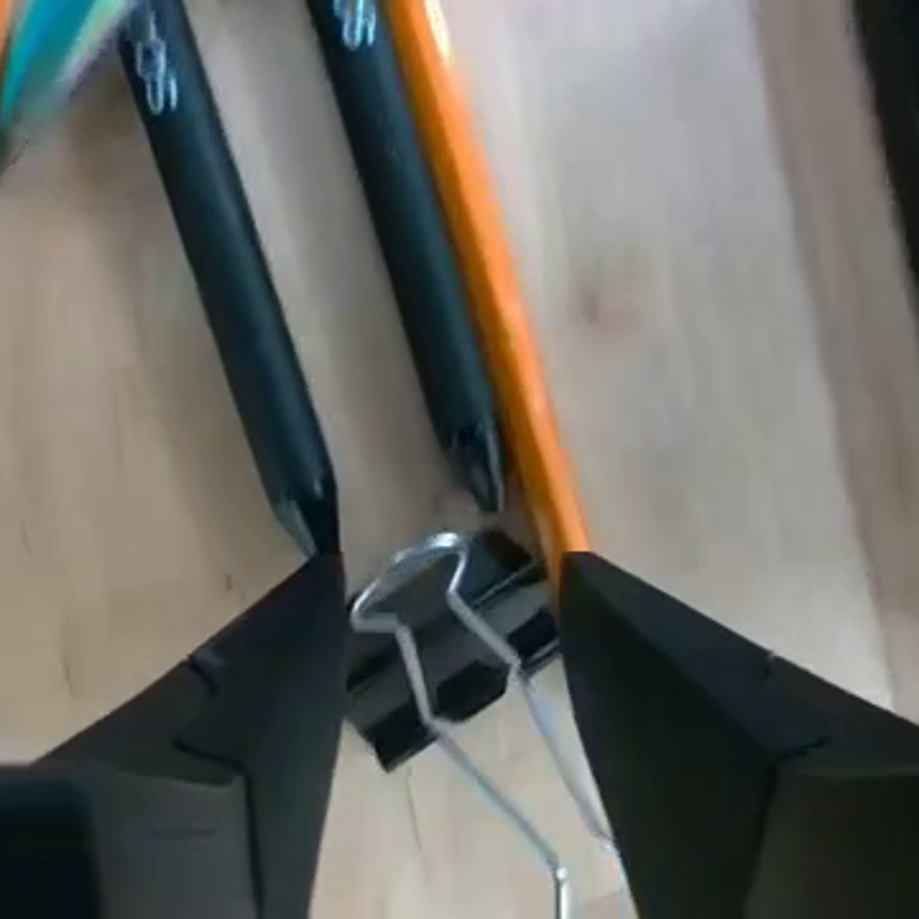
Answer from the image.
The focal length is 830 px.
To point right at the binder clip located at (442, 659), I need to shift 0.3 centimeters left and 1.4 centimeters down.
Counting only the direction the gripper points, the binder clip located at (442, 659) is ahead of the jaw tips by 0.6 centimeters.
